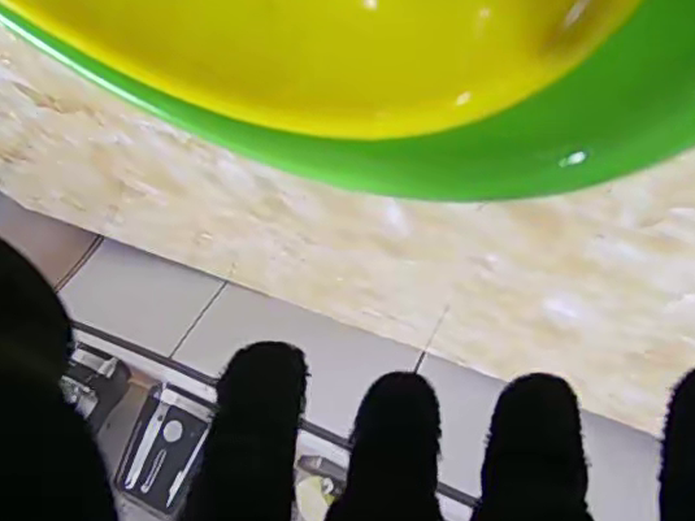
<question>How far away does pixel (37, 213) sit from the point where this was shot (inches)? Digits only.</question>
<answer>37.1</answer>
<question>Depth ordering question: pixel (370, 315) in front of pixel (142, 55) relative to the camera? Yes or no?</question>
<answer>no</answer>
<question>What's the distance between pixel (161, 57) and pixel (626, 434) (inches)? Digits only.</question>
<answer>18.0</answer>
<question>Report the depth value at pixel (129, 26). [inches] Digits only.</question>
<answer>5.5</answer>
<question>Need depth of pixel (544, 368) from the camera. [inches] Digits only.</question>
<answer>18.0</answer>
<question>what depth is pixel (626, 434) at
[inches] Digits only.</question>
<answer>19.4</answer>
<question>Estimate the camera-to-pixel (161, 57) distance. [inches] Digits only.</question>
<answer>5.4</answer>
